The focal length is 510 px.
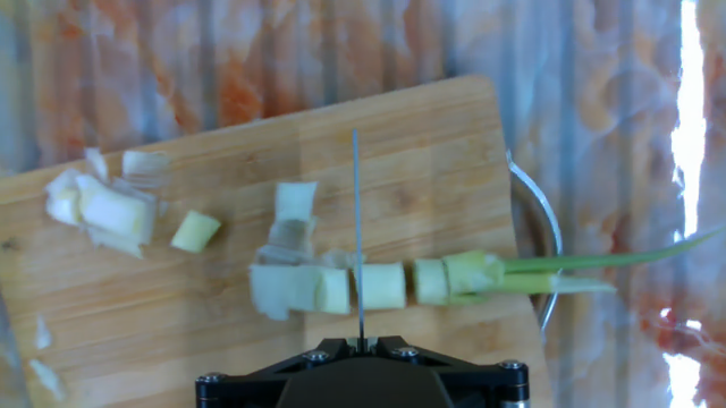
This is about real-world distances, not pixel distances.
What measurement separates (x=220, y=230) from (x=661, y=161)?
301mm

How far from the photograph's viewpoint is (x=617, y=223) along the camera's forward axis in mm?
355

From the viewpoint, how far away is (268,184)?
0.33m

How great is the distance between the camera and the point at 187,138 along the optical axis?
0.33 meters

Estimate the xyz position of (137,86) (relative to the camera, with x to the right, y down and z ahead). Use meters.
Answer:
(-0.152, -0.083, 0.341)

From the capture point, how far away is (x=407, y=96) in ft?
1.08

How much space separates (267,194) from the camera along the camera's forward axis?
0.33 m

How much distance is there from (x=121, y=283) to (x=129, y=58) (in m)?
0.15

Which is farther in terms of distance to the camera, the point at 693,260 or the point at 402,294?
the point at 693,260

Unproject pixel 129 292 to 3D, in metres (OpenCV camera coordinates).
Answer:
(-0.154, 0.053, 0.334)

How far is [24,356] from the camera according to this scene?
1.106 feet

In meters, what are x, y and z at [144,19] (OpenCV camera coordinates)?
(-0.146, -0.126, 0.338)

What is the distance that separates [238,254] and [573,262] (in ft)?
0.73

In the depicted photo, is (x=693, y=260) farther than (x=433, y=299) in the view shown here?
Yes

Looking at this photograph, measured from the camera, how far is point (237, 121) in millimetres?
344

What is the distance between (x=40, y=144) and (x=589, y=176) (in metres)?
0.37

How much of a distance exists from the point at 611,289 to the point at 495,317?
0.09 meters

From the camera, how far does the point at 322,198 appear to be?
33.3 cm

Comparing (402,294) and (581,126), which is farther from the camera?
(581,126)

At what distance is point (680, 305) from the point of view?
36.1 cm

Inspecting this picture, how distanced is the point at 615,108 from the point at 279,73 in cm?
22.8
